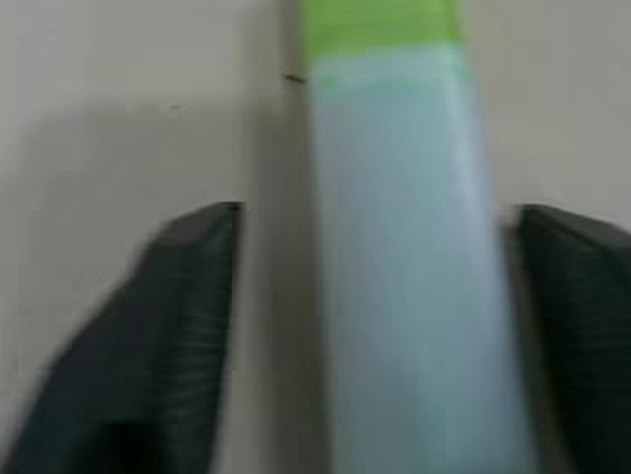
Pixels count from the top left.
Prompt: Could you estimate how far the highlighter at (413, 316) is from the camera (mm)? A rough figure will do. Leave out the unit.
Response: 82

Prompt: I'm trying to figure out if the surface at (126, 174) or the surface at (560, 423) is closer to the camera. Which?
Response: surface at (560, 423)

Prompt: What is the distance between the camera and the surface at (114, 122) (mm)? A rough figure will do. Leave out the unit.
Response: 116

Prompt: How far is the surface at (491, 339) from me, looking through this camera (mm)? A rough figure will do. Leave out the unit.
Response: 82

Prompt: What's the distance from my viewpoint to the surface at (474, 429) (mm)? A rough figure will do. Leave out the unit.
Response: 78

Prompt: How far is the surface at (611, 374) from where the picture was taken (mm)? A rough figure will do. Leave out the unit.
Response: 74

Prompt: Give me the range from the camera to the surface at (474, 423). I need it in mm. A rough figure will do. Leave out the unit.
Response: 78

